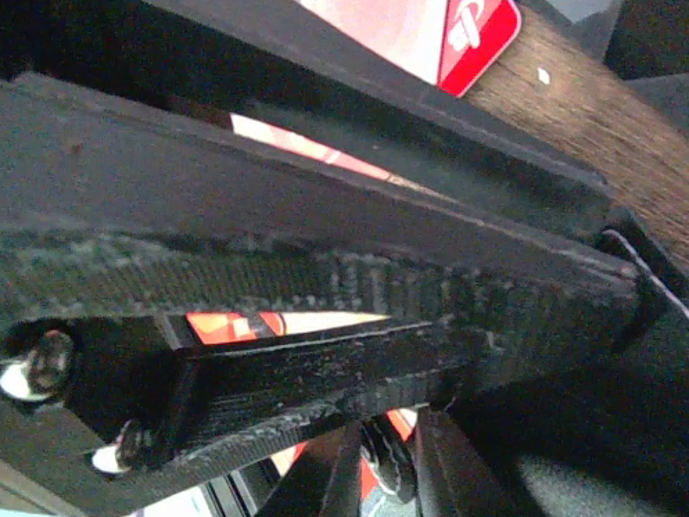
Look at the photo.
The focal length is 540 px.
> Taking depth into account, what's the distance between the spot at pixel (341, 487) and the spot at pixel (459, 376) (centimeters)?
2.4
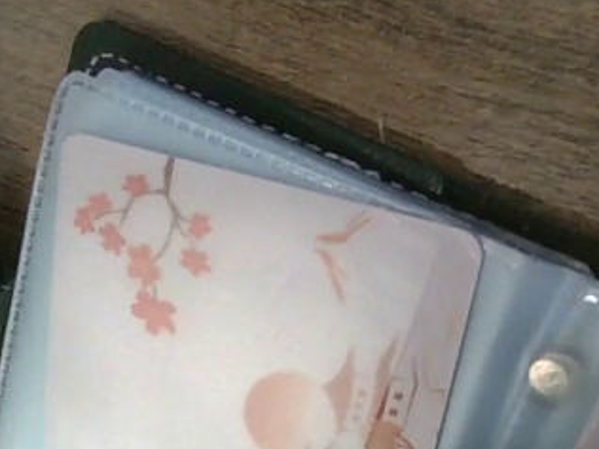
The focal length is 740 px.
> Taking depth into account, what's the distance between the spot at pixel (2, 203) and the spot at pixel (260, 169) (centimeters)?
5.7
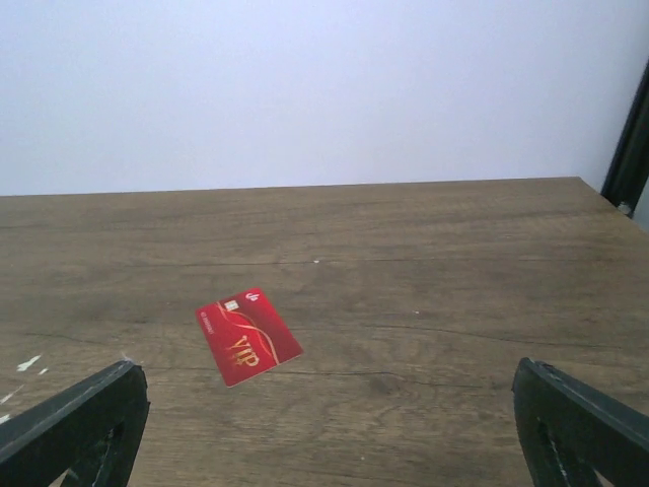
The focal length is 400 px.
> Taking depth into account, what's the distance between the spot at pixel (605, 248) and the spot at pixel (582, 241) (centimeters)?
1.8
